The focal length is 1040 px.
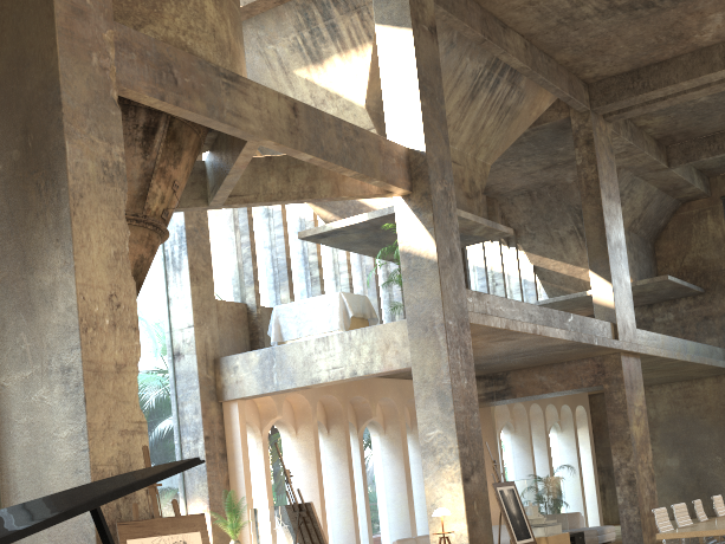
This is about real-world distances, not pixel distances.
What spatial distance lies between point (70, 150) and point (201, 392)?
8656mm

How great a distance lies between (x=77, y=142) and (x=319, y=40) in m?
9.06

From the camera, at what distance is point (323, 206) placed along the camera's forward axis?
18.7 metres

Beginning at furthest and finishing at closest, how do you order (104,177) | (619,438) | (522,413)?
(522,413), (619,438), (104,177)

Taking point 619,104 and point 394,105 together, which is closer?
point 394,105

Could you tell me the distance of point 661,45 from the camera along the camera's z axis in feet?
65.4

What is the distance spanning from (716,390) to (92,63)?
23081 mm

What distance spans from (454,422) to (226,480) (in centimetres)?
461

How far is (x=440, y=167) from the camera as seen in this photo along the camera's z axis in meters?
15.0

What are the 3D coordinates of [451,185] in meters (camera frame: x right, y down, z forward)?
(1.29, -1.24, 15.21)

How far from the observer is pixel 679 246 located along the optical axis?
95.9 ft

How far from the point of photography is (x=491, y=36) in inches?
704

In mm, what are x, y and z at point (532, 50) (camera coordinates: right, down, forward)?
(3099, -3978, 19322)

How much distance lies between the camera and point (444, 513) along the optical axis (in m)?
13.3

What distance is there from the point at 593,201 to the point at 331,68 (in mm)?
6625

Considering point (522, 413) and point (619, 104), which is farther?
point (522, 413)

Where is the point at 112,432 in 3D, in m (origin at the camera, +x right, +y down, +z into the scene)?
(-1.96, 1.27, 8.21)

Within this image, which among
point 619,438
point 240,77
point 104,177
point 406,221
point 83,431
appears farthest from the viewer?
point 619,438

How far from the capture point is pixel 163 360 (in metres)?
57.6

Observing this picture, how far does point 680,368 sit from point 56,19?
19636mm

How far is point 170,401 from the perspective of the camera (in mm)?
57021

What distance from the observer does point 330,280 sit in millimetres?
62063
